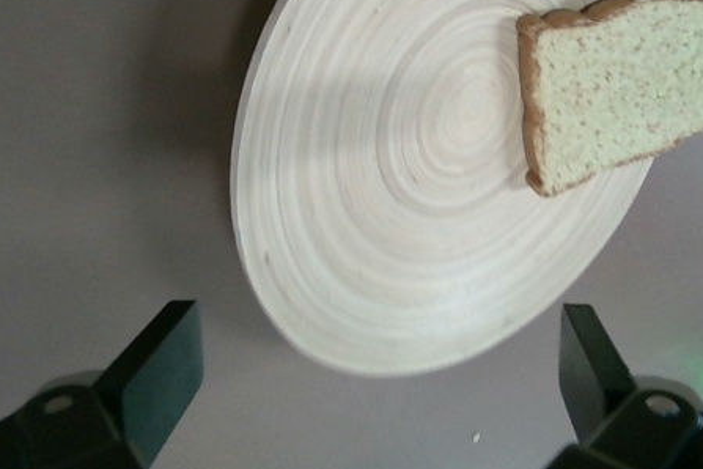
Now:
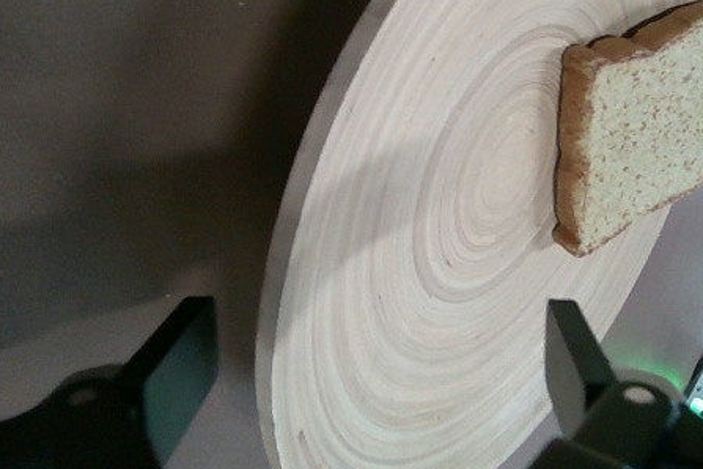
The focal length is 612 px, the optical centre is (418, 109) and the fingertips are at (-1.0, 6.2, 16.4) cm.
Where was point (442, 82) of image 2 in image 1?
[389, 30]
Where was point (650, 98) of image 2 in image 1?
[599, 62]
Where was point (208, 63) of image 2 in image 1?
[213, 7]
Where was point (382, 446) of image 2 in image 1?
[348, 303]
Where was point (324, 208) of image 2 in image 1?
[276, 102]
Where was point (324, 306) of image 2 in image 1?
[289, 177]
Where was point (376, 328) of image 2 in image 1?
[343, 212]
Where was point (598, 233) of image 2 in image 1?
[561, 178]
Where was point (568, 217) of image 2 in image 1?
[533, 162]
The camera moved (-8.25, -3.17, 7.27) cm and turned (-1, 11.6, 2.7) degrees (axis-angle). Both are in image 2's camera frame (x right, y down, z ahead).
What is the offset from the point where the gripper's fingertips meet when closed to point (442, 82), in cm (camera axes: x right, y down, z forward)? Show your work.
Match in image 1: (389, 30)
Lens distortion: small
Corrected for the turn = (389, 30) rotated by (1, -11.6, -2.7) degrees = (258, 21)
Parallax in x = 258 - 442 = -184 px
Pixels from centre = 258 - 418 = -160 px
Depth = (focal length · move right - pixels from centre · move ahead) / parallax = (612 · (-8.25) - (-160) · 7.27) / (-184) = (-5049 - (-1163.2)) / (-184) = -3885.8 / (-184) = 21.1 cm
Right of the camera = (x - centre x) · depth / focal length = (442 - 418) · 21.1 / 612 = 0.8 cm
Down from the camera = (y - centre y) · depth / focal length = (82 - 109) · 21.1 / 612 = -0.9 cm
From the fingertips = (right, down, depth) - fingertips = (0.8, -0.9, 21.1) - (-1.0, 6.2, 16.4) = (1.8, -7.1, 4.7) cm
Is that point where the fingertips would close? no
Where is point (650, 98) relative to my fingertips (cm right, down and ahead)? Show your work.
Match in image 1: (599, 62)
Lens distortion: small
Corrected for the turn = (599, 62) rotated by (1, -11.6, -2.7) degrees = (468, 48)
Parallax in x = 468 - 650 = -182 px
Pixels from centre = 468 - 418 = 50 px
Depth = (focal length · move right - pixels from centre · move ahead) / parallax = (612 · (-8.25) - 50 · 7.27) / (-182) = (-5049 - 363.5) / (-182) = -5412.5 / (-182) = 29.7 cm
Right of the camera = (x - centre x) · depth / focal length = (650 - 418) · 29.7 / 612 = 11.3 cm
Down from the camera = (y - centre y) · depth / focal length = (98 - 109) · 29.7 / 612 = -0.5 cm
From the fingertips = (right, down, depth) - fingertips = (11.3, -0.5, 29.7) - (-1.0, 6.2, 16.4) = (12.3, -6.7, 13.3) cm
Is that point where the fingertips would close? no
